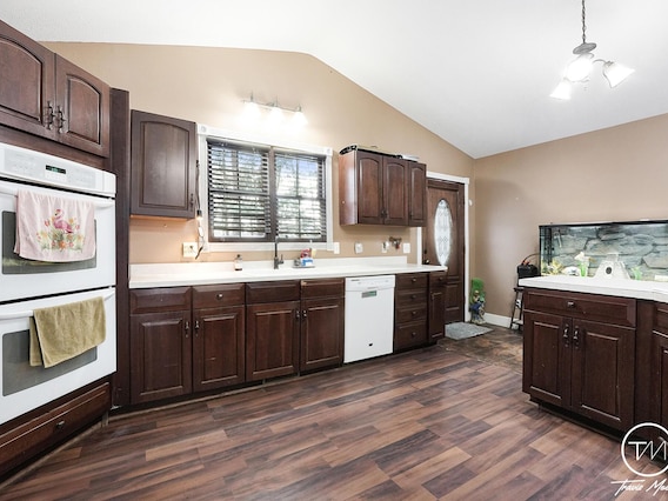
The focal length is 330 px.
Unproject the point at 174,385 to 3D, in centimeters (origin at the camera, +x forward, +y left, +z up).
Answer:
(230, 114, -96)

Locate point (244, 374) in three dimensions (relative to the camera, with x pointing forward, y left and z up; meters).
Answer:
(2.57, 0.72, -0.98)

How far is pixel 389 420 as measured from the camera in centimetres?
225

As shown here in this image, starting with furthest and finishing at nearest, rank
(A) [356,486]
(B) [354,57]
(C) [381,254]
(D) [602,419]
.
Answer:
(C) [381,254] → (B) [354,57] → (D) [602,419] → (A) [356,486]

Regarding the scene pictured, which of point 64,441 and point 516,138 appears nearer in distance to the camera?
point 64,441

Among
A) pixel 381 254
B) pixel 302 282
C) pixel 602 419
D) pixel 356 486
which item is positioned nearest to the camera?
pixel 356 486

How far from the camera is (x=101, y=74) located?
2540 mm

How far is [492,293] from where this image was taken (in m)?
4.97

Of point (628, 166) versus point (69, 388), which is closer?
point (69, 388)

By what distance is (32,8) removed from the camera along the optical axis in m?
2.07

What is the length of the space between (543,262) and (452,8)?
315cm

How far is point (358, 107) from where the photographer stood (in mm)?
3991

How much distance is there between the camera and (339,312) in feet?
10.1

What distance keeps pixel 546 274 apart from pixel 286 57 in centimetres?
401

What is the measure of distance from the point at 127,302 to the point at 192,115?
1.76 metres

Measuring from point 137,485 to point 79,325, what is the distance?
0.90m

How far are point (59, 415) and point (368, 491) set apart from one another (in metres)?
1.70

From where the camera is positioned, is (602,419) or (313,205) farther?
(313,205)

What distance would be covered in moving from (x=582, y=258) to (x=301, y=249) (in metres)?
3.23

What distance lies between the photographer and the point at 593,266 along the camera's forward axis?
3.89 metres

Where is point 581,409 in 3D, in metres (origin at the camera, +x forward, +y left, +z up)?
(2.18, -1.57, -1.02)

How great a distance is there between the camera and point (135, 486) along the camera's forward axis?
61.2 inches

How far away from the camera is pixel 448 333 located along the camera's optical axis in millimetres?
4452
